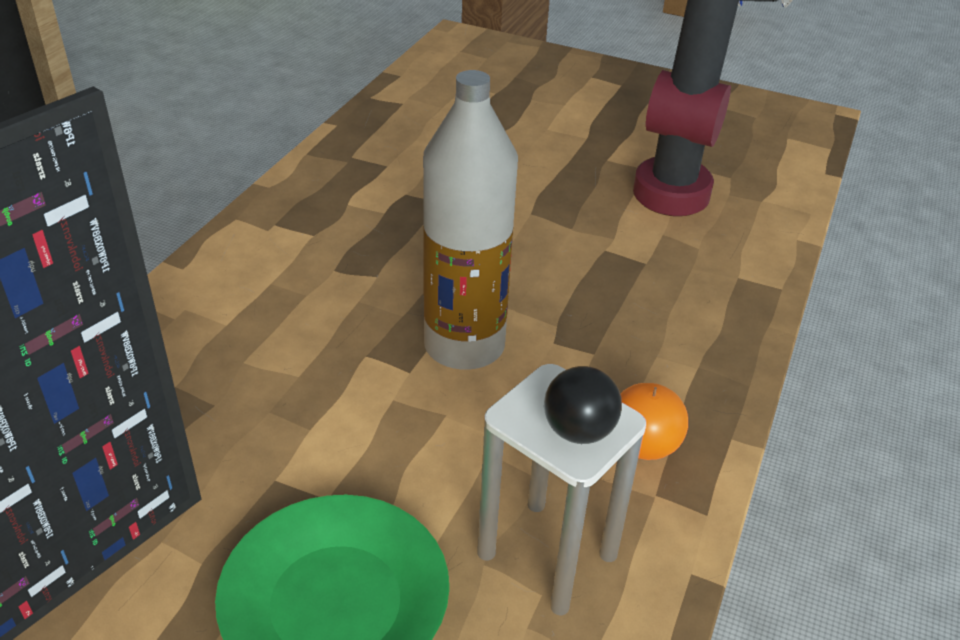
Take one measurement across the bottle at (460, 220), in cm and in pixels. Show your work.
True size ≈ 8.5 cm
Endpoints: (423, 220), (513, 220)
Size in the image = 513 − 423 = 90 px
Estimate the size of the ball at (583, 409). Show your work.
True size ≈ 5.5 cm
Endpoints: (583, 366), (583, 443)
Size in the image = 443 − 366 = 77 px
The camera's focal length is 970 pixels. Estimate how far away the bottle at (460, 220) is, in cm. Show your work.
Distance from the camera = focal length × true size / size in the image = 970 × 8.5 / 90 = 91.6 cm
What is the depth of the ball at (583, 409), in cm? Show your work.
Distance from the camera = focal length × true size / size in the image = 970 × 5.5 / 77 = 69.3 cm
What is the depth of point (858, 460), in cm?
177.5
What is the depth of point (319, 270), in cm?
113.3
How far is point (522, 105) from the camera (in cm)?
145.3
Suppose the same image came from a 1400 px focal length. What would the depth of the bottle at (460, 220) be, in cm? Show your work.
Distance from the camera = focal length × true size / size in the image = 1400 × 8.5 / 90 = 132.2 cm
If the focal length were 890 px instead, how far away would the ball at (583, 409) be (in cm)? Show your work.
Distance from the camera = focal length × true size / size in the image = 890 × 5.5 / 77 = 63.6 cm
